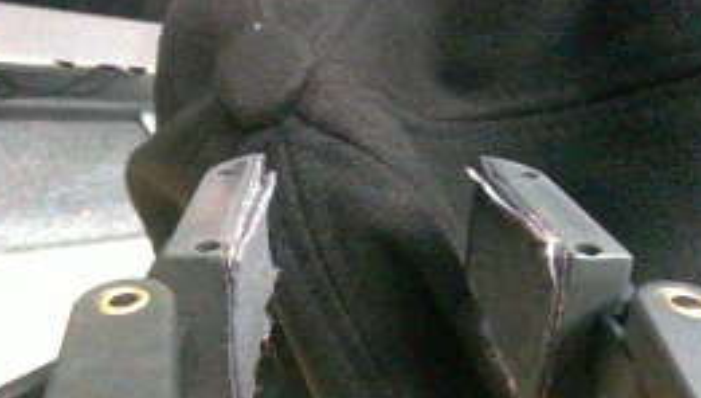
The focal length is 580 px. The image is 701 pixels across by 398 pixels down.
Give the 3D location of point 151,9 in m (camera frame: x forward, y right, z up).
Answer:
(1.738, -0.613, 0.583)

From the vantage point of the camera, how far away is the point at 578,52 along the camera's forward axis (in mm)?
160

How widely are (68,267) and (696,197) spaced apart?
4.267 feet

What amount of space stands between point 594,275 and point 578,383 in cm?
1.7

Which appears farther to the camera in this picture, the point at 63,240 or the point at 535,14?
the point at 63,240

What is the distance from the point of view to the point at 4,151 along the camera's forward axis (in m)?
1.46

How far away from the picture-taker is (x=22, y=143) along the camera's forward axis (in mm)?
1522

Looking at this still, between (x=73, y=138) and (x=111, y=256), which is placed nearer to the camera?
(x=111, y=256)

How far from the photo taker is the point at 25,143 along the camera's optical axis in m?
1.53

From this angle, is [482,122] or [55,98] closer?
[482,122]

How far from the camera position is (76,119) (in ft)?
5.66

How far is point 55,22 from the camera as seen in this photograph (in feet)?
4.77

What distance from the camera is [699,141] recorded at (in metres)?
0.14

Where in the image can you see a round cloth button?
(264, 73)

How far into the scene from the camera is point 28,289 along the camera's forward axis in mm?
1134

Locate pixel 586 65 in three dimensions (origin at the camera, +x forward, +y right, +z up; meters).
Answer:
(0.159, 0.063, 0.036)

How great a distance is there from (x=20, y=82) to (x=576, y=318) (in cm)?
201.3
